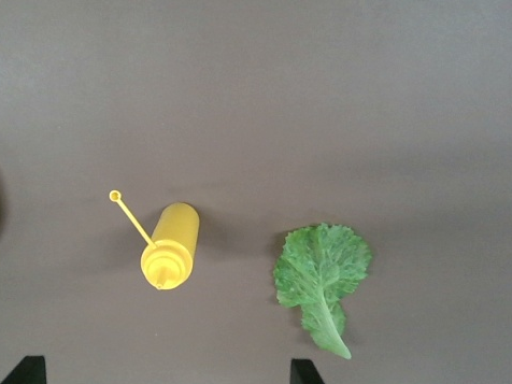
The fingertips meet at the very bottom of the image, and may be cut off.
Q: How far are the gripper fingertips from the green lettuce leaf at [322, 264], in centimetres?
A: 36.4 centimetres
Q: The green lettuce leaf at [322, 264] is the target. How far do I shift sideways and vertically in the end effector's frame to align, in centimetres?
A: right by 15.9 centimetres, down by 3.4 centimetres
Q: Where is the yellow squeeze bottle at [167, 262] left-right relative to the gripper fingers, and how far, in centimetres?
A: left by 1.5 centimetres
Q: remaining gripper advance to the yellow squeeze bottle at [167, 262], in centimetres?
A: 20.0 centimetres
